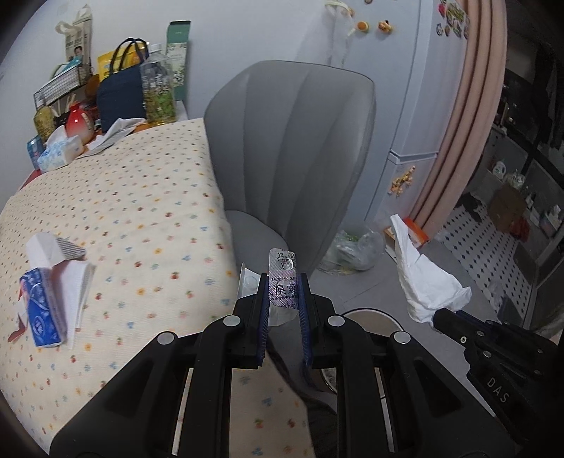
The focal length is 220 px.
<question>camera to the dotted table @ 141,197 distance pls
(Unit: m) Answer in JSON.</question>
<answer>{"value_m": 0.249}</answer>
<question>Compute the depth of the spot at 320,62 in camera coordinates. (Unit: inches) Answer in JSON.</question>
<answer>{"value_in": 33.2}</answer>
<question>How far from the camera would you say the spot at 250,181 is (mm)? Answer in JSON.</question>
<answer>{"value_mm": 613}</answer>
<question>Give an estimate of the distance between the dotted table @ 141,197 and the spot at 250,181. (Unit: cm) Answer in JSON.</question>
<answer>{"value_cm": 38.8}</answer>
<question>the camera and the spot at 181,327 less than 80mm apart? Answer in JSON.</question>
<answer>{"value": false}</answer>
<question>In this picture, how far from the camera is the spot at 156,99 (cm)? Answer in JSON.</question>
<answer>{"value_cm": 40.6}</answer>
